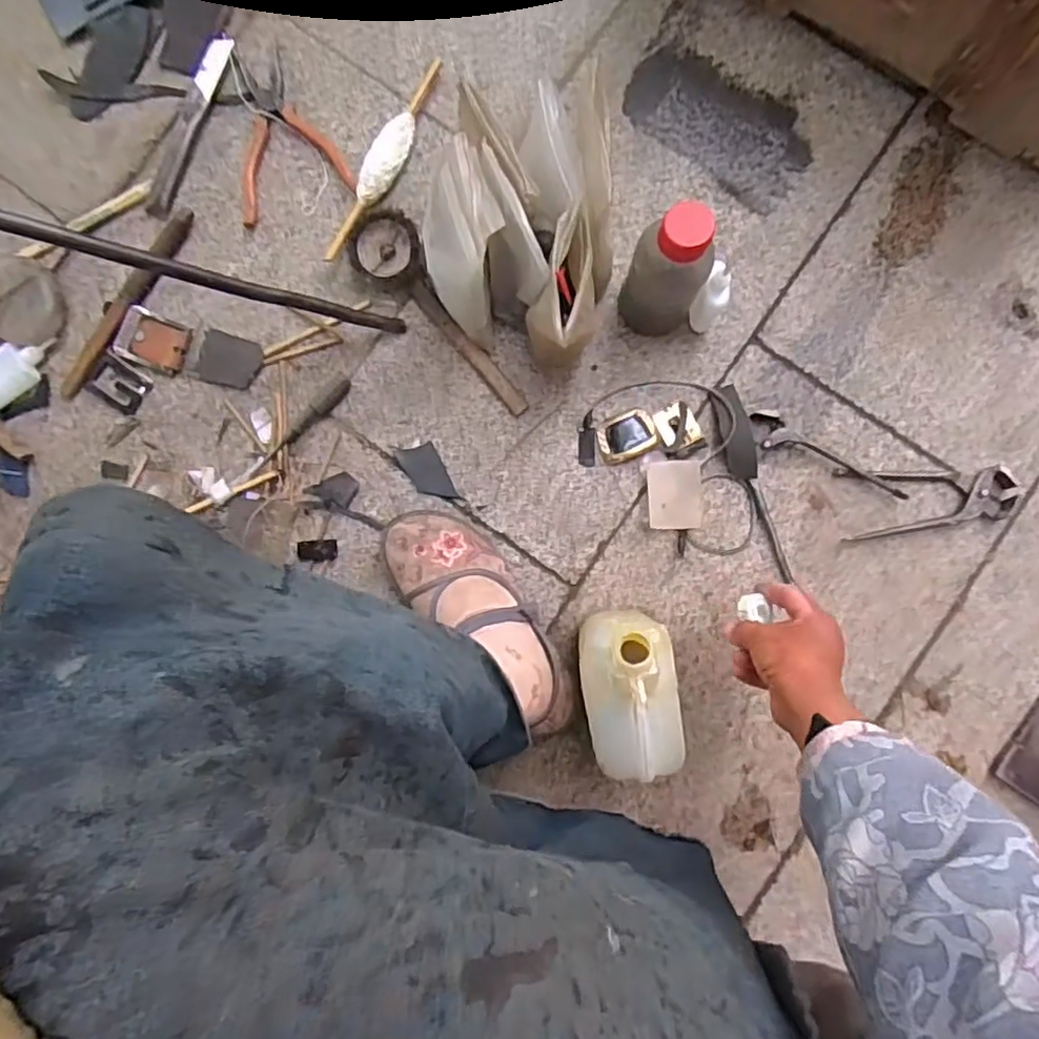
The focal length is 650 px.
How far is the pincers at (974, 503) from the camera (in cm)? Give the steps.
Edge pixels: (844, 538), (1012, 512)
True span across the view: about 16.1 cm
Span in pixels = sqrt((1012 - 844)^2 + (538 - 512)^2) = 170 px
Depth = focal length * true span / span in pixels = 650 * 16.1 / 170 = 61.6 cm
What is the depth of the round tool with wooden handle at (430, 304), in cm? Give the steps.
Edge pixels: (353, 228), (527, 402)
True span across the view: about 24.0 cm
Span in pixels = sqrt((527 - 353)^2 + (402 - 228)^2) = 246 px
Depth = focal length * true span / span in pixels = 650 * 24.0 / 246 = 63.4 cm
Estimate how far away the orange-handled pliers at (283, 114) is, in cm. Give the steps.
Edge pixels: (278, 46), (249, 230)
True span across the view: about 18.6 cm
Span in pixels = sqrt((278 - 249)^2 + (230 - 46)^2) = 186 px
Depth = focal length * true span / span in pixels = 650 * 18.6 / 186 = 65.0 cm
